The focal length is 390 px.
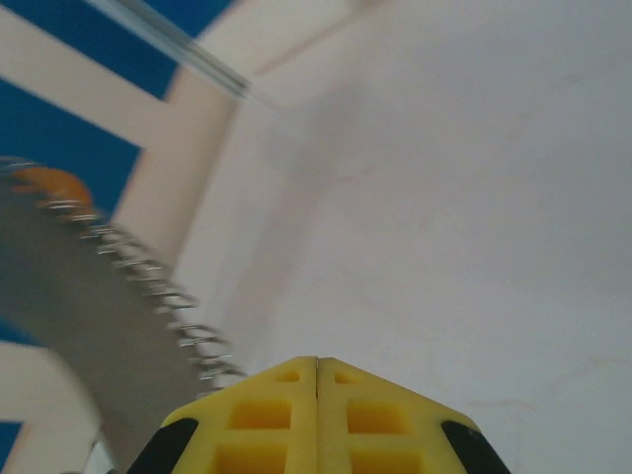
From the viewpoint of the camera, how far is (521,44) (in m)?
0.35

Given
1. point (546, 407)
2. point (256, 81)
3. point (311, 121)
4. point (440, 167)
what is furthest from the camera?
point (256, 81)

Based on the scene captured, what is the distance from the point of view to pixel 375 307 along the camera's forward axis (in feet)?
1.17

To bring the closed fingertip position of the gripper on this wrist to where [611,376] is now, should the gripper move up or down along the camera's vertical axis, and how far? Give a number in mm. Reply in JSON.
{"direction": "down", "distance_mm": 44}

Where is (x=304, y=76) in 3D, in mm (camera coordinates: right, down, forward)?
(-16, -274, 662)

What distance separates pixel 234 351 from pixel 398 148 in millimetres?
322

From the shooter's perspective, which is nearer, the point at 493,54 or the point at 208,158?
the point at 493,54

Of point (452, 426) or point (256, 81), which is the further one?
point (256, 81)

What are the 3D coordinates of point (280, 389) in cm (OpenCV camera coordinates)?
(-0.6, 2.9, 7.3)

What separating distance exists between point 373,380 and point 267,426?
0.074 feet

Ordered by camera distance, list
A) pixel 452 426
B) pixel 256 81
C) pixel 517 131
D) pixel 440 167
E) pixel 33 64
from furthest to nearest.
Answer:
pixel 256 81 → pixel 33 64 → pixel 440 167 → pixel 517 131 → pixel 452 426

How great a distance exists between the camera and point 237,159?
0.74m

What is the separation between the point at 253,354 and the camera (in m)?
0.47

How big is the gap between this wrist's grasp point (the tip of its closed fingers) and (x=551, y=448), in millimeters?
207

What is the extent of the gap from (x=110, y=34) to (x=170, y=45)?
112mm

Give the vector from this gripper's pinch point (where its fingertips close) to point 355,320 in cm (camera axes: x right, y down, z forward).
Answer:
(3.9, 4.6, 27.6)

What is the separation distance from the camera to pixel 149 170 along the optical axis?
0.79 metres

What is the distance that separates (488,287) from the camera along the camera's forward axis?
0.29 m

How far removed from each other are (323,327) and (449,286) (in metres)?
0.14

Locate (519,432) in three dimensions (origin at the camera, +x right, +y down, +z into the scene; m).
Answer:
(0.127, 0.120, 0.236)

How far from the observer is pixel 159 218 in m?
0.80

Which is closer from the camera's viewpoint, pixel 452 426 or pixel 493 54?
pixel 452 426

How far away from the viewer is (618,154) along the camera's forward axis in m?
0.25

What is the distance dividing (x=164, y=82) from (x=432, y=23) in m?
0.58

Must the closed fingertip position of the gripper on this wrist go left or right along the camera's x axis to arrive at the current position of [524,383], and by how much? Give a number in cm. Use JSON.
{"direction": "right", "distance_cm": 13.3}

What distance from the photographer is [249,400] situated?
0.232 ft

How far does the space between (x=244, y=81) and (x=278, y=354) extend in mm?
681
